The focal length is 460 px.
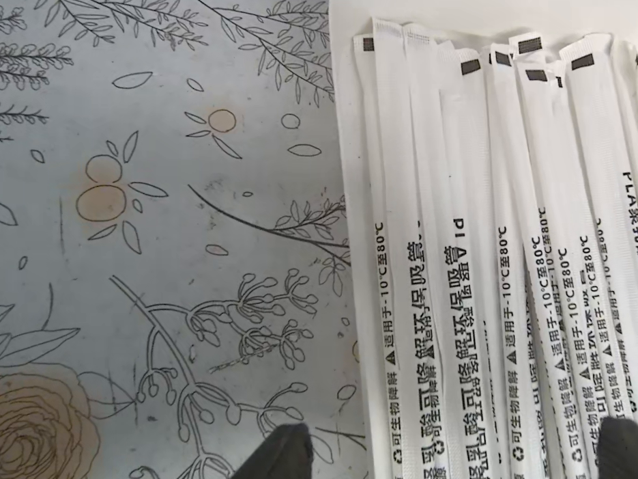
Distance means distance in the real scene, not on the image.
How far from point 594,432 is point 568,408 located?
16mm

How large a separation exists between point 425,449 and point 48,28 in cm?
17.2

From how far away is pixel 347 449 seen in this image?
164 mm

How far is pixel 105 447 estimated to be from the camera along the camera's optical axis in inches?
6.18

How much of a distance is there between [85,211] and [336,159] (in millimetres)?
77

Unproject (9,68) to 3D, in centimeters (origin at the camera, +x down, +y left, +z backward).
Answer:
(-5.0, 8.9, -16.4)

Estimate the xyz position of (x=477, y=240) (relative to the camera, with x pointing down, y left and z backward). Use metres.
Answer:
(0.001, -0.059, -0.166)

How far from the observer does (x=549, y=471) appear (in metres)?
0.163

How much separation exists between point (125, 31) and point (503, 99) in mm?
135

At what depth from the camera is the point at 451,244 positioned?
0.540 feet

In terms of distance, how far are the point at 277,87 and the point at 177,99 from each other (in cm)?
3.2

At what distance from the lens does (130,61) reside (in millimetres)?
167

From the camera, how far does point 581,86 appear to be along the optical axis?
17.5 centimetres

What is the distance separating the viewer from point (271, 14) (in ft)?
0.572

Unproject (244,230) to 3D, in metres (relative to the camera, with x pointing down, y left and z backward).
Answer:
(-0.004, 0.023, -0.166)

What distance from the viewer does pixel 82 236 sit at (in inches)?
6.36

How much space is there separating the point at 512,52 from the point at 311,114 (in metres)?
0.086

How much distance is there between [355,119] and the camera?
0.541 feet
